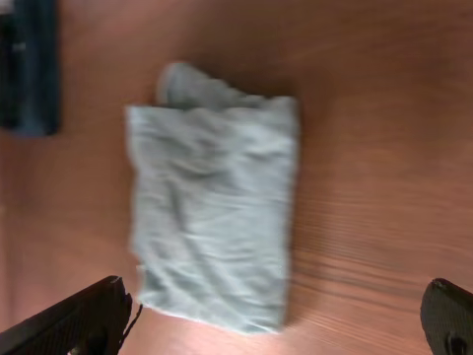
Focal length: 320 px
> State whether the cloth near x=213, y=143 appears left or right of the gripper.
left
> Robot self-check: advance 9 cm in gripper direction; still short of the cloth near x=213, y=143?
Yes.
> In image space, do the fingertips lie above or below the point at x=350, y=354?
Above.
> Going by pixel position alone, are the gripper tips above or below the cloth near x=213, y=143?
Below.
